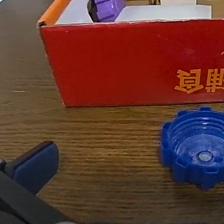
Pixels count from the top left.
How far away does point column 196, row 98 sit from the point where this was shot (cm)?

I'd estimate 20.7 centimetres.

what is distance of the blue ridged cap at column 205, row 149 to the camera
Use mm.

It's roughly 163 millimetres from the lens.

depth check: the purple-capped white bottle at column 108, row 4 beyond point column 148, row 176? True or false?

true

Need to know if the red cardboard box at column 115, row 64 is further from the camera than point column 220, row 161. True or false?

true

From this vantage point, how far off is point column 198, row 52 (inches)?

Depth: 7.1 inches.

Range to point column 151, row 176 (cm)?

Maybe 17.5 centimetres.

